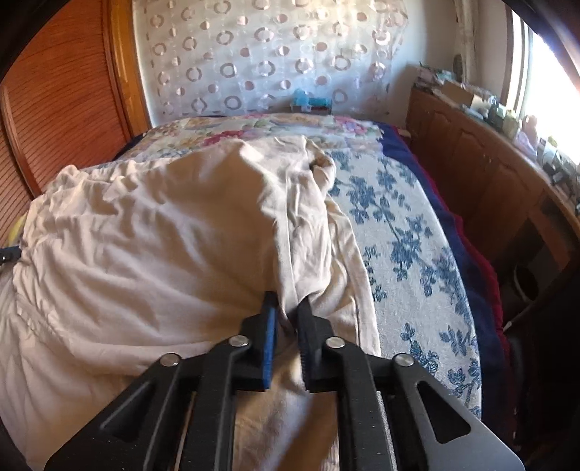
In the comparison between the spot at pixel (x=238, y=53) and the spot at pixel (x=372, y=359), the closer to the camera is the spot at pixel (x=372, y=359).
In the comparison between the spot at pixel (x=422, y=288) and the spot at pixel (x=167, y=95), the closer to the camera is the spot at pixel (x=422, y=288).
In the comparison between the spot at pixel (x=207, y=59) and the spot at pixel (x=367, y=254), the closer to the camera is the spot at pixel (x=367, y=254).
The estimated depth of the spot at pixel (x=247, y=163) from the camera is 167 millimetres.
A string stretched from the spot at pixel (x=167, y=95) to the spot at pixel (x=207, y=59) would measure 534 millimetres.
